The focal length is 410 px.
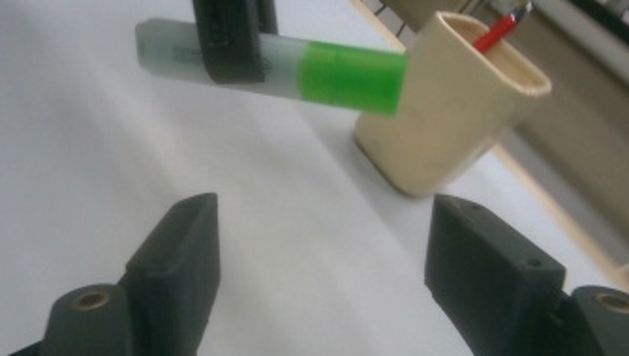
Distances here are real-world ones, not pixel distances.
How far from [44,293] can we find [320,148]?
0.678ft

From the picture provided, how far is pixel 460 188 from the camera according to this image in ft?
1.26

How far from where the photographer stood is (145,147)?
227 mm

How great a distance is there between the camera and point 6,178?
0.17 metres

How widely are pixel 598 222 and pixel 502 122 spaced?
5.234 feet

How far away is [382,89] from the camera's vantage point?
0.16 m

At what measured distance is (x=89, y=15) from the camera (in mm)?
277

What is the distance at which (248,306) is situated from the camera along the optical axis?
194 mm

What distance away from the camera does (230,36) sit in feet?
0.52

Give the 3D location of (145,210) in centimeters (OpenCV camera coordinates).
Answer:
(-8.5, 1.7, 20.0)

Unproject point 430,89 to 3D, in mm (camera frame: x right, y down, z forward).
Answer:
(77, -59, 280)

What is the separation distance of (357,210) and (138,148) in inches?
5.83

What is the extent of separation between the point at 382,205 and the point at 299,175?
0.224ft

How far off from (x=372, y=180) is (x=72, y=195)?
208 millimetres

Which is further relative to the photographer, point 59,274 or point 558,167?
point 558,167

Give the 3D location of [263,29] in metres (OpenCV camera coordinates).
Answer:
(-0.022, -0.064, 0.176)

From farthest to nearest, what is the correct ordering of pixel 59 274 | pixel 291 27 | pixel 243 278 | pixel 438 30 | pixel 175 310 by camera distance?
pixel 291 27 > pixel 438 30 > pixel 243 278 > pixel 59 274 > pixel 175 310

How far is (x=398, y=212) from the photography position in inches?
12.18

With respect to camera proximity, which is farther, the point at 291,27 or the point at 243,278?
the point at 291,27

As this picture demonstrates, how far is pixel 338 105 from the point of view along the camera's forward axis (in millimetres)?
170

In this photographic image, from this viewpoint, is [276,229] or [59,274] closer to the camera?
[59,274]

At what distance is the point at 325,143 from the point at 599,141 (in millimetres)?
1547

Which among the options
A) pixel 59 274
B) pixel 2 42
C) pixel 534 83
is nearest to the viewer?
pixel 59 274
